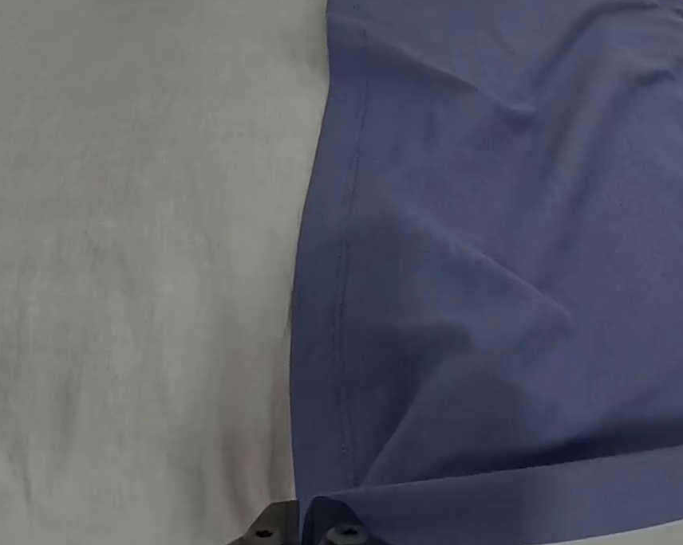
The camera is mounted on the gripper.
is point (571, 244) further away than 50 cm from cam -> No.
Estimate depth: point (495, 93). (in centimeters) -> The camera is 24.3 cm from point (495, 93).
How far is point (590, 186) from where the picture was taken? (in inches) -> It's about 8.7 in away.
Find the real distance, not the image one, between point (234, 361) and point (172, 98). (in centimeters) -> About 14.5 cm.
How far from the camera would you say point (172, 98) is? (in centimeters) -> Roughly 21.6 cm from the viewpoint.
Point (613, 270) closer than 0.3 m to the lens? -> Yes.
